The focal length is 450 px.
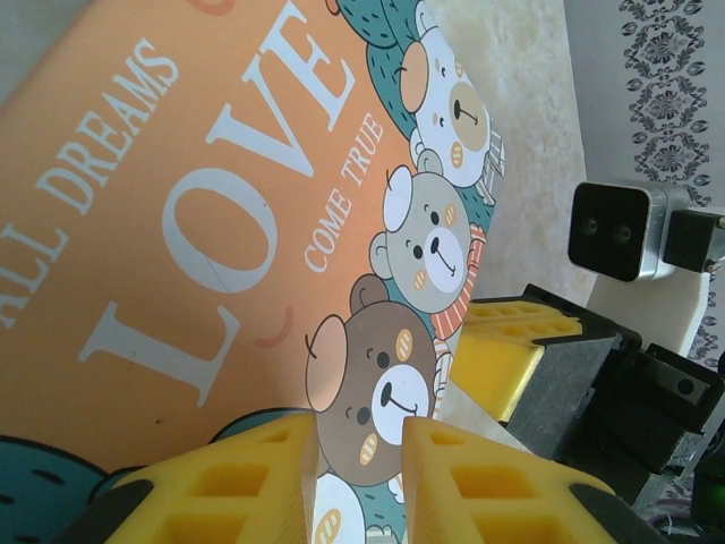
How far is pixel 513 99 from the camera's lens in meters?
0.362

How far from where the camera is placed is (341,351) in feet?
0.353

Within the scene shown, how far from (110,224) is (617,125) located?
595mm

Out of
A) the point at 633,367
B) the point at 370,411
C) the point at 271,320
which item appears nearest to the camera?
the point at 271,320

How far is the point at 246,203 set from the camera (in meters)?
0.088

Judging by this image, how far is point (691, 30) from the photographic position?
1.491 ft

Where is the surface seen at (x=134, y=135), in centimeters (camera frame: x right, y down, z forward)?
(-3.6, -2.3, 7.3)

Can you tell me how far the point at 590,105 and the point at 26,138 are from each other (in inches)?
23.50

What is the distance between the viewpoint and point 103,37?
0.070 m

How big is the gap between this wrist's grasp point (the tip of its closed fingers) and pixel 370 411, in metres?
0.023

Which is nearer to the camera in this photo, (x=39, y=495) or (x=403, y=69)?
(x=39, y=495)

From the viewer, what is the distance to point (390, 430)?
0.401 feet

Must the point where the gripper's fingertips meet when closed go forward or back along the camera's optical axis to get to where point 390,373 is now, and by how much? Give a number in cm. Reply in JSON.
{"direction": "forward", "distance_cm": 2.8}

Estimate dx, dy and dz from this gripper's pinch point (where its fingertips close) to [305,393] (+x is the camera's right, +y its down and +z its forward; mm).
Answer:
(-12, -8, 6)

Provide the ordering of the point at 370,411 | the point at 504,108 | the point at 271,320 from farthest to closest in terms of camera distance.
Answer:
the point at 504,108 → the point at 370,411 → the point at 271,320

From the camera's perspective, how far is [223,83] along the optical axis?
0.084 metres

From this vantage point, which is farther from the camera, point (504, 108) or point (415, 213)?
point (504, 108)

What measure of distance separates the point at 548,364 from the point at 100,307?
15.2cm

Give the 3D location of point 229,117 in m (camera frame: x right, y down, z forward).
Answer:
(-0.024, -0.030, 0.085)

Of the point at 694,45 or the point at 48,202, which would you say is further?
the point at 694,45

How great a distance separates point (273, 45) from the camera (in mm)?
93

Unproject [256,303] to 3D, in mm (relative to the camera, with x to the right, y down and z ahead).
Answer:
(-20, 6, 90)

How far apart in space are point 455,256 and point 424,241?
0.019 metres

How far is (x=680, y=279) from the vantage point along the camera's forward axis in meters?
0.189

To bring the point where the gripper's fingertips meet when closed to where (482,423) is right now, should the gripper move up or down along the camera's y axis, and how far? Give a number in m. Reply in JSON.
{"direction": "down", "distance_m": 0.072}

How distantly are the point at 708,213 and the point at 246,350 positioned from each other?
0.627ft

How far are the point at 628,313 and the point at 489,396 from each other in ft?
0.287
